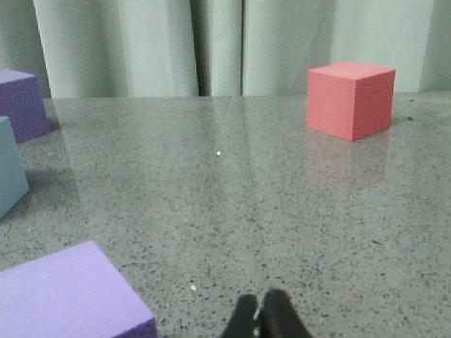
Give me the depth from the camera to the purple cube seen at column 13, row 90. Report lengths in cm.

46.4 cm

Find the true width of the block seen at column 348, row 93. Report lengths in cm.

8.3 cm

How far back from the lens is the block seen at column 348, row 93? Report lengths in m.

0.444 m

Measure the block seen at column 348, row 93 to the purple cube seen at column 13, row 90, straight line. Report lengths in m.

0.323 m

